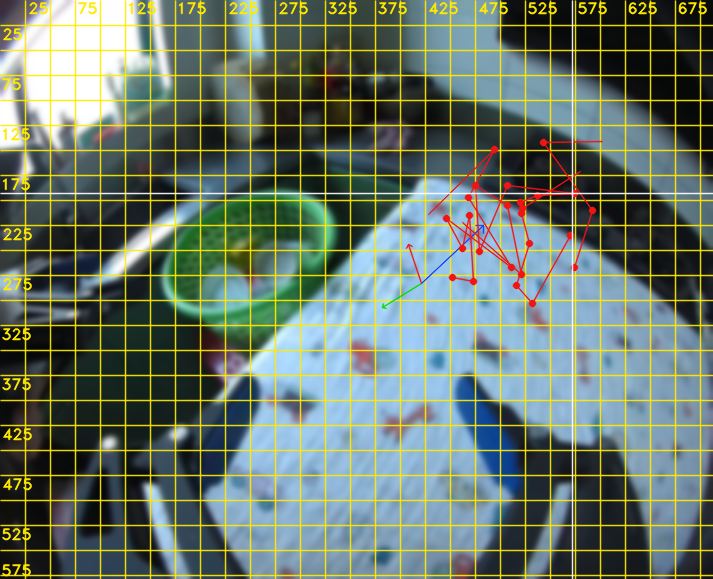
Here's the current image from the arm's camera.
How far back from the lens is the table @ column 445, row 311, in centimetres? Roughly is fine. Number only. 29
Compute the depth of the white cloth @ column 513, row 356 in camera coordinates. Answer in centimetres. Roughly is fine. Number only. 25
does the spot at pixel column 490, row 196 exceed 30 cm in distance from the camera Yes.
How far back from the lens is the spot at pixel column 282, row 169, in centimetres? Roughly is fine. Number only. 62
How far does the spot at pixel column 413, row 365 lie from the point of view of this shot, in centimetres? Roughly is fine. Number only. 26
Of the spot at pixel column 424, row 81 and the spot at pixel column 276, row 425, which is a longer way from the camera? spot at pixel column 424, row 81
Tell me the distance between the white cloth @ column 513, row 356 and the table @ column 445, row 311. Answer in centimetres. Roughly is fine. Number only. 9
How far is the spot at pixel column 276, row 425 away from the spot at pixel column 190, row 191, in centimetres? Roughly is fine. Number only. 61
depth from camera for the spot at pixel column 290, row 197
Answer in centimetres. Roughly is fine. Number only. 44
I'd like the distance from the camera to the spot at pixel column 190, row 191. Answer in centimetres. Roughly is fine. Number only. 55
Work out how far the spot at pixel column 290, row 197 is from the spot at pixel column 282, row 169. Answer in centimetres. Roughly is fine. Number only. 25
